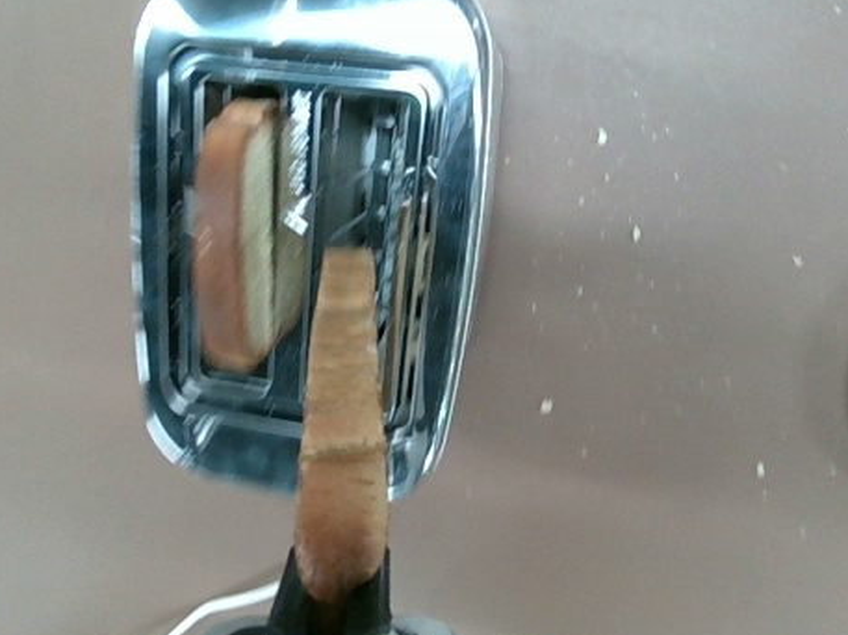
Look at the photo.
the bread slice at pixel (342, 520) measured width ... 0.6 inches
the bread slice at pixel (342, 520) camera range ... 5.2 inches
